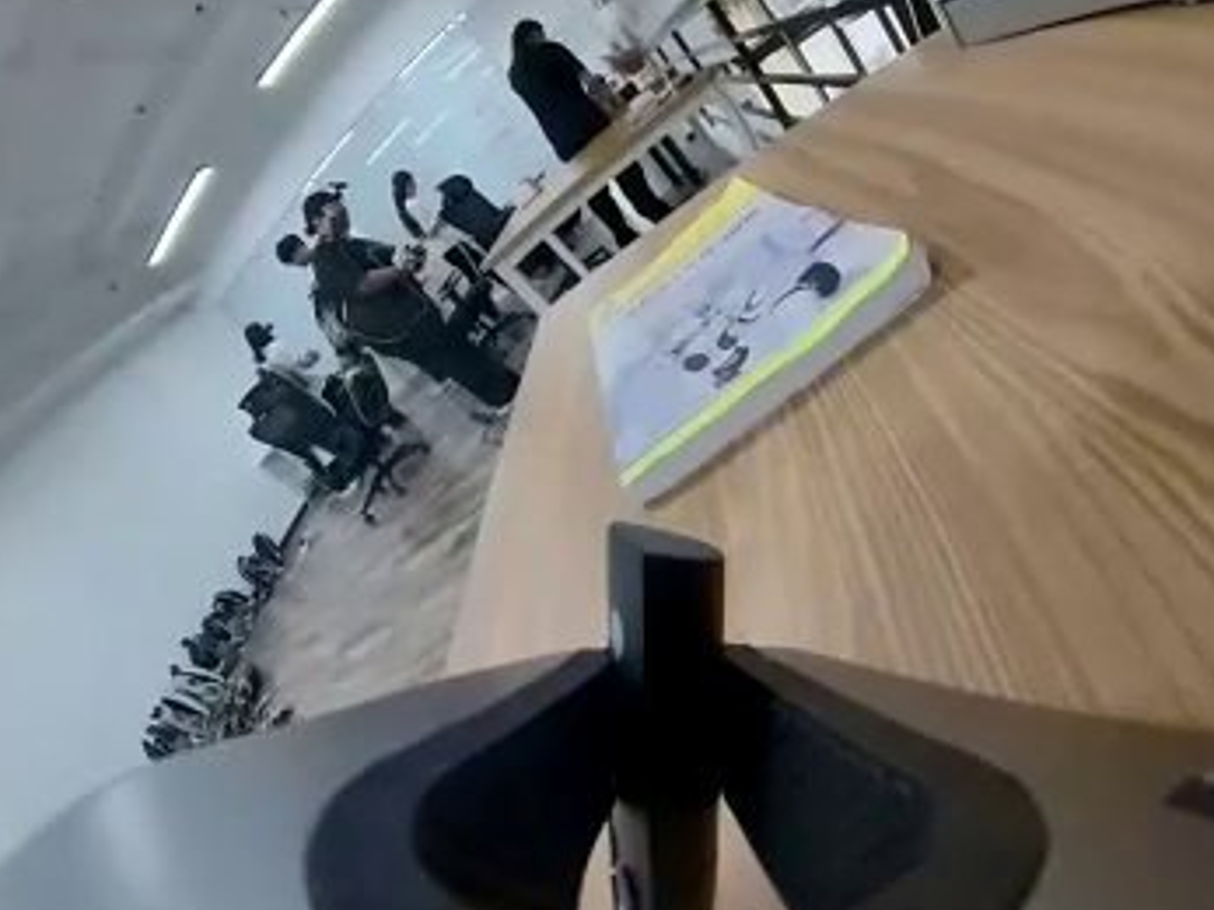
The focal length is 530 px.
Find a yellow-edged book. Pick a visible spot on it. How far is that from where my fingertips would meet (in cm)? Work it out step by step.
Where the fingertips would meet: pixel (688, 625), depth ≈ 11.0 cm
Yellow-edged book: pixel (764, 292), depth ≈ 30.4 cm
Ahead = object depth − fingertip depth = 30.4 − 11.0 = 19.4 cm
Right of the fingertips ≈ 5.8 cm
Down from the fingertips ≈ -10.7 cm
Total distance = √(ahead² + right² + down²) = √(19.4² + 5.8² + (-10.7)²) = 22.9 cm
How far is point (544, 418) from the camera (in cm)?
44.5
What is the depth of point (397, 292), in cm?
257.3
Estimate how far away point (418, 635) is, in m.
1.854
